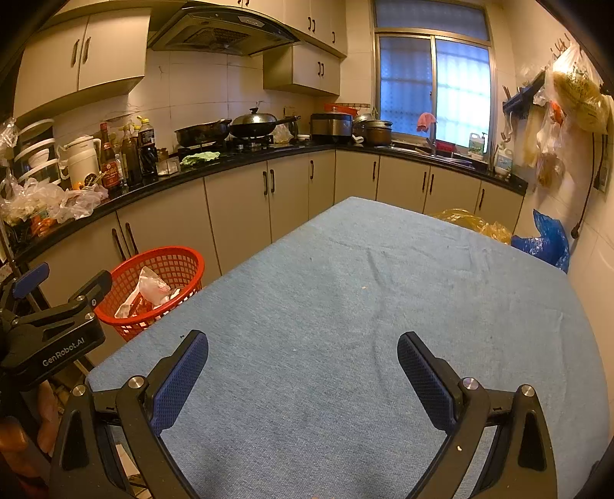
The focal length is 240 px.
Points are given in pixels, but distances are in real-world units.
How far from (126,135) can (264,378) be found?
92.8 cm

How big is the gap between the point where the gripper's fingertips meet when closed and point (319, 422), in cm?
9.9

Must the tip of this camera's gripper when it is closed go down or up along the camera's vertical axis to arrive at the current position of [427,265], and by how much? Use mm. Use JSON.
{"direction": "up", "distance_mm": 35}

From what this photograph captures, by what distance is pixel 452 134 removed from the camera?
156.1cm

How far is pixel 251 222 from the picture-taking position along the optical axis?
1182 millimetres

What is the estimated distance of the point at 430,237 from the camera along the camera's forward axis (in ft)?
1.455

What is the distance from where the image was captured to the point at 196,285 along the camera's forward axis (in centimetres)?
30.2

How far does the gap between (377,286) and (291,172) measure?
116.2 centimetres

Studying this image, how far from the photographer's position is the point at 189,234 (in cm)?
89.0

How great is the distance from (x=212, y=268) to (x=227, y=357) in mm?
918

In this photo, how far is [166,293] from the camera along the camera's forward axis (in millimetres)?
361

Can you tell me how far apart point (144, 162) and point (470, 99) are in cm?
242.1

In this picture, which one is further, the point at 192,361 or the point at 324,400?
the point at 324,400

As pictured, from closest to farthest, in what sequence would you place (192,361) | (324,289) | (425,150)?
(192,361) < (324,289) < (425,150)

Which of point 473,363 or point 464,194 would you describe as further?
point 464,194

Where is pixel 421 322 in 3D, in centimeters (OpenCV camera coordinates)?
(14.4, 7.0, 25.4)

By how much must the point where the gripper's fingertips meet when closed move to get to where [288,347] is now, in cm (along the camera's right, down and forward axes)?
(-1.6, 4.8, 10.0)

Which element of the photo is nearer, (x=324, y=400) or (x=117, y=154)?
(x=324, y=400)

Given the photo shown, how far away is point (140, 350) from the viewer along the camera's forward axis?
20.6 cm

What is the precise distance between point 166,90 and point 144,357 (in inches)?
56.58

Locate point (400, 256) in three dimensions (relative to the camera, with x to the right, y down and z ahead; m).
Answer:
(0.167, -0.013, 0.378)

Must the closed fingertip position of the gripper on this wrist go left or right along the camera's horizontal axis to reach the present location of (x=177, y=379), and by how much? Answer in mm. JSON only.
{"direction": "left", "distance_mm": 48}

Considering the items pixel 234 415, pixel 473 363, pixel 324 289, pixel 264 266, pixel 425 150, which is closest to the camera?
pixel 234 415

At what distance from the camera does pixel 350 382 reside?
19.4cm

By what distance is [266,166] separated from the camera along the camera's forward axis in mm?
1128

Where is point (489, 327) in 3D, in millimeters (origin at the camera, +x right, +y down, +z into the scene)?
(249, 84, 234)

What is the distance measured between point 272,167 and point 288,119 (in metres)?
0.314
